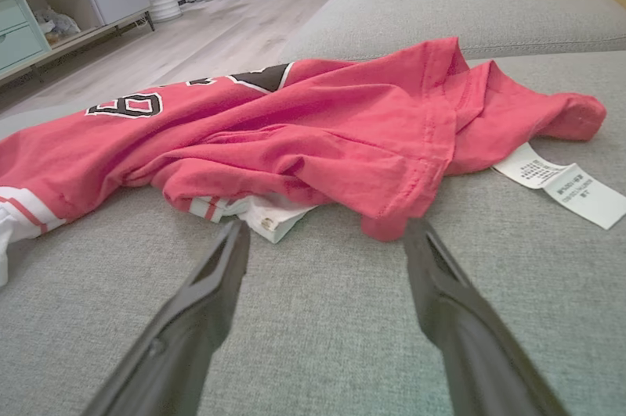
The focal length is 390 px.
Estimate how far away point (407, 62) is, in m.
0.28
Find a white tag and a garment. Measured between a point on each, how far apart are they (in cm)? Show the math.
White tag: at (576, 190), depth ≈ 18.9 cm
Garment: at (308, 133), depth ≈ 20.2 cm
Gap across the image ≈ 13.7 cm
Depth gap = 20.2 - 18.9 = 1.3 cm
Straight-line distance = √(gap across the image² + depth gap²) = √(13.7² + 1.3²) = 13.8 cm
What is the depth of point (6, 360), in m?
0.18
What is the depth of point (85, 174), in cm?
23.7
